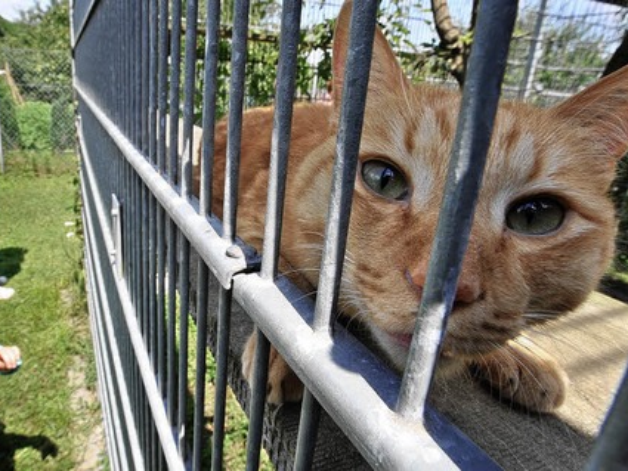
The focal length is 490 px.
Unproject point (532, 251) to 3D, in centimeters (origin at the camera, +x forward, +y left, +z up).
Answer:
(100, -43, -3)

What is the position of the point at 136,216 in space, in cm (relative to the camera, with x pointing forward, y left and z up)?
(151, 56, 6)

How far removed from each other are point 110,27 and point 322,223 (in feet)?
5.26

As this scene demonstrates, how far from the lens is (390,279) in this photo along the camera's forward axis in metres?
0.73

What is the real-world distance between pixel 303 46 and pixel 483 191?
2.03m

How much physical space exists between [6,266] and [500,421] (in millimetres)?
5656

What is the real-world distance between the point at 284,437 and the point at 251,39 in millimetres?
1677

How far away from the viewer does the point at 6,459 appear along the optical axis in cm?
276

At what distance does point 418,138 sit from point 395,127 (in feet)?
0.20

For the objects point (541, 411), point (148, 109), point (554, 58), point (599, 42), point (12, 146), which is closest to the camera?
point (541, 411)

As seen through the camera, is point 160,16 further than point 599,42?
No

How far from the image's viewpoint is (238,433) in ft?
9.80

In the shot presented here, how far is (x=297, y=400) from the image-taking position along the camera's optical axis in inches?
37.6

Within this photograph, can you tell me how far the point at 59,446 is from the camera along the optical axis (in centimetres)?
295

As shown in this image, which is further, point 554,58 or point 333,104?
point 554,58

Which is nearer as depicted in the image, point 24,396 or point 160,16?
point 160,16

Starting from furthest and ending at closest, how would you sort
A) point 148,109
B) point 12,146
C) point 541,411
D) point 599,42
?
1. point 12,146
2. point 599,42
3. point 148,109
4. point 541,411

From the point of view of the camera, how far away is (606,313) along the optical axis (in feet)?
5.33

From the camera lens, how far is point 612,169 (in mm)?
1188

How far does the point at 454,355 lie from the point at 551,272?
359 millimetres

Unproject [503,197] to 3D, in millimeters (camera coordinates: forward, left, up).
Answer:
(985, -364, 75)

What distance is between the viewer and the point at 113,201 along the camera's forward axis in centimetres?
205

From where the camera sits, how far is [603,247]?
120 cm
